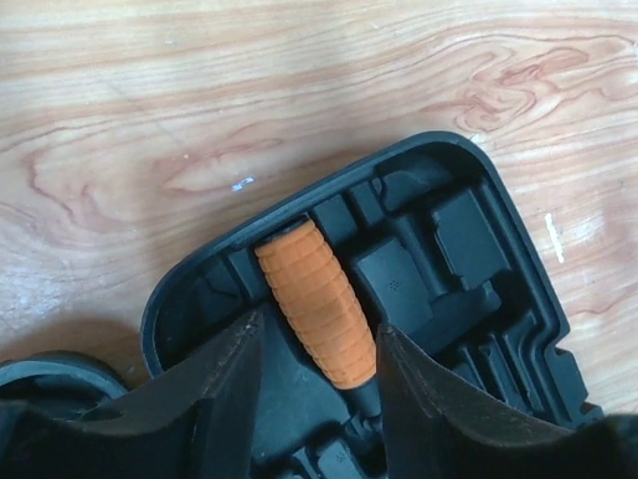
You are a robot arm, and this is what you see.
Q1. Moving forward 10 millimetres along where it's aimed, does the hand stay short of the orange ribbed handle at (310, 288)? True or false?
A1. True.

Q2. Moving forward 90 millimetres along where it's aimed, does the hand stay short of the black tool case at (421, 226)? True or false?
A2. False.

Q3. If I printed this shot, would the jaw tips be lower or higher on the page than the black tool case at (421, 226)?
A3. Lower.

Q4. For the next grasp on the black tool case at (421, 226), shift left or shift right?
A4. Right.

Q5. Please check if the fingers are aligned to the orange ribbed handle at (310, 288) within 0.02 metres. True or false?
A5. True.

